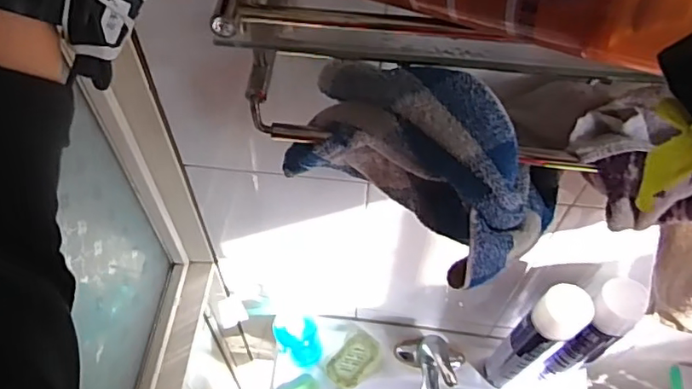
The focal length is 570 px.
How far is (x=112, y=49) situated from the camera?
30.9 centimetres

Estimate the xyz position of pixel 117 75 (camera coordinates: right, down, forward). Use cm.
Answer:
(-24.3, -12.5, 59.5)

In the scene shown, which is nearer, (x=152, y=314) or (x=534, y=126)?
(x=534, y=126)

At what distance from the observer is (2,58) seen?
267 millimetres

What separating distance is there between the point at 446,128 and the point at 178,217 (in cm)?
49.7

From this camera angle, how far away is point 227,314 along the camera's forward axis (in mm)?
1139

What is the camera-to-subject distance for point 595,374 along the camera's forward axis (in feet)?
3.812

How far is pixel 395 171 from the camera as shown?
19.55 inches

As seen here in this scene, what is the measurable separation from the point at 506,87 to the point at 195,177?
1.910 feet

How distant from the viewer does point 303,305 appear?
3.534ft

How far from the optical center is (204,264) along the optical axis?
92.6cm

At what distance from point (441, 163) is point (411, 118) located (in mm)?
42

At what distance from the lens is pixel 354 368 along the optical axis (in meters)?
1.031

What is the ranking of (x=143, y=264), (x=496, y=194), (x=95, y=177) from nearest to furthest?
(x=496, y=194)
(x=95, y=177)
(x=143, y=264)

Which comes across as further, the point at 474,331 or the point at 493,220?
the point at 474,331

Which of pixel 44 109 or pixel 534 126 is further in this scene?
pixel 534 126

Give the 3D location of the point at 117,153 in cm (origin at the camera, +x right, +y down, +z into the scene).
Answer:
(-27.8, -4.9, 67.5)

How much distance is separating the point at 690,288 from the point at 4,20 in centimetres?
60.2

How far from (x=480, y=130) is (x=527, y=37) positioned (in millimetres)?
125

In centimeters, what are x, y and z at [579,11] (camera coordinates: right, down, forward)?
(11.4, -8.9, 29.8)

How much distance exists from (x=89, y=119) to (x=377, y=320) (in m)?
0.672

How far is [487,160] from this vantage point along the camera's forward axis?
1.443ft

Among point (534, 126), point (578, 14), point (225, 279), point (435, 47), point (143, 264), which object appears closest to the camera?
point (578, 14)
